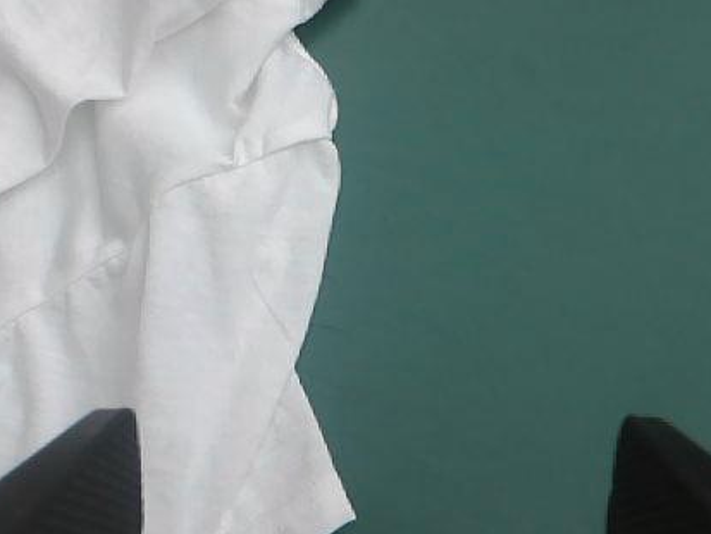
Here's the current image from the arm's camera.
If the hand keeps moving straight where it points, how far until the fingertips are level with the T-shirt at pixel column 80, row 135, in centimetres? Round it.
25 cm from the fingertips.
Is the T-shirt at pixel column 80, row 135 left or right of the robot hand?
Left!
